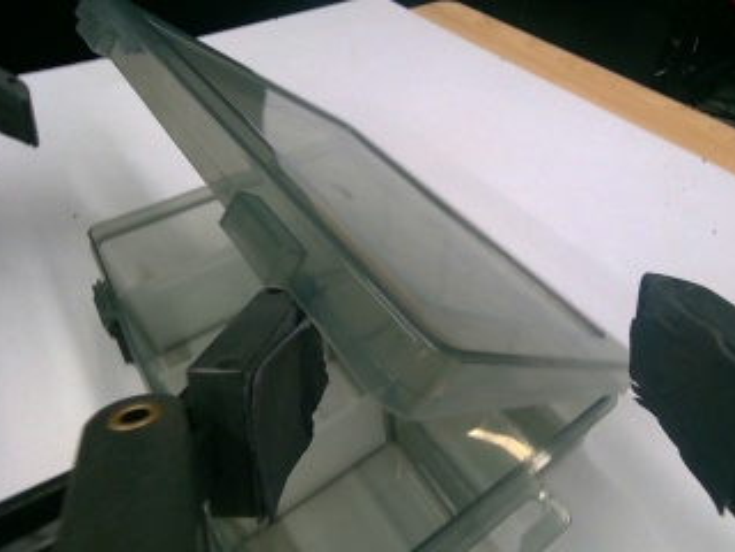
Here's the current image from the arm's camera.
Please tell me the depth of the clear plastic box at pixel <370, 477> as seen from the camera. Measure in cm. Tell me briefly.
I'd say 18.9 cm.
